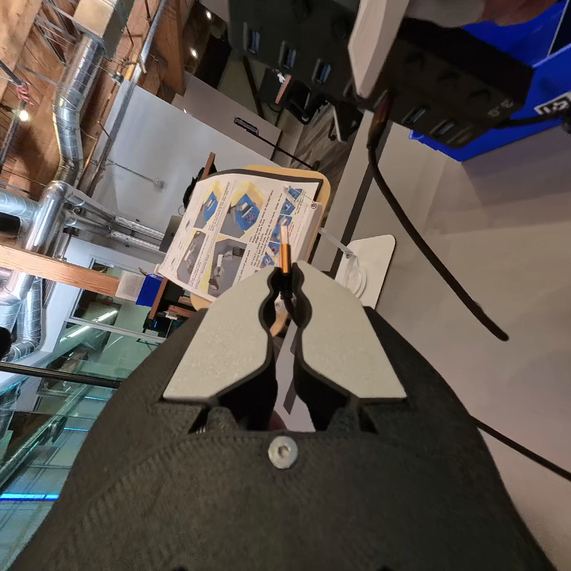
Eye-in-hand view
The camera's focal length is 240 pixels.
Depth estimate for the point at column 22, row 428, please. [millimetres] Around 4069 mm.
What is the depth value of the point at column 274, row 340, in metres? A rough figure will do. 2.16 m or so.
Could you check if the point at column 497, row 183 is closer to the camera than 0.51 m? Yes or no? Yes
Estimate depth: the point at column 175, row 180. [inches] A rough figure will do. 168 in or so.
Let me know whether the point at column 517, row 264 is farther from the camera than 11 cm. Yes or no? Yes
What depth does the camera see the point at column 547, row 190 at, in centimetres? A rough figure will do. Estimated at 28 cm.
